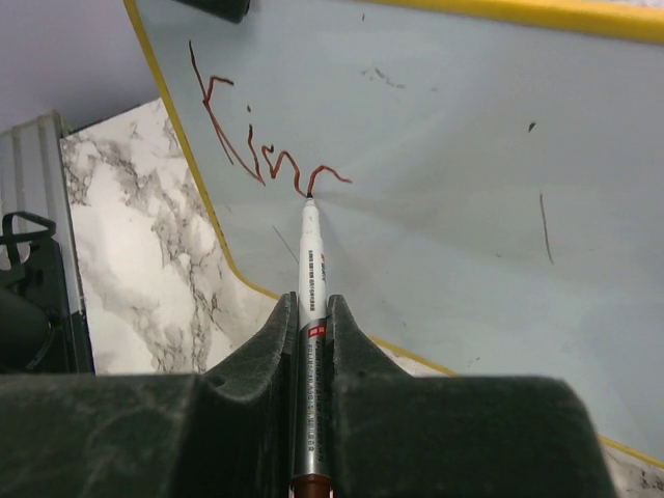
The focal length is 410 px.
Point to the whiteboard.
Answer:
[446, 208]

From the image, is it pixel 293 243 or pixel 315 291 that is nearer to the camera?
pixel 315 291

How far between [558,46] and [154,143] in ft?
1.343

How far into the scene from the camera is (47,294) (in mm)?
337

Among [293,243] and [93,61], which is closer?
[293,243]

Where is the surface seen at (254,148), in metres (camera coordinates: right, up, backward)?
(-0.038, 0.048, -0.190)

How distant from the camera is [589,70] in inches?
4.06

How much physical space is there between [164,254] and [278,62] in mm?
248

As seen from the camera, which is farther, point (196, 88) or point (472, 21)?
point (196, 88)

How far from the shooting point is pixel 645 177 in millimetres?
114

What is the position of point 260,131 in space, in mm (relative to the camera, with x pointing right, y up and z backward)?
(-33, 54, -180)

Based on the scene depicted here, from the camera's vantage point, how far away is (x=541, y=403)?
3.3cm

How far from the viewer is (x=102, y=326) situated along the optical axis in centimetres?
32.4

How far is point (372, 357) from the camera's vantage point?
90 mm

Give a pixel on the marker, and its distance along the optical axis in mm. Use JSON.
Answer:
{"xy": [309, 265], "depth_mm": 152}

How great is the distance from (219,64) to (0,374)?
27.7cm

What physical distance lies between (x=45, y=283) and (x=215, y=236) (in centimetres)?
14.9

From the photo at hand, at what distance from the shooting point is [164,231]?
363 millimetres

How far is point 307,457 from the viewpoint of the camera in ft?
0.286
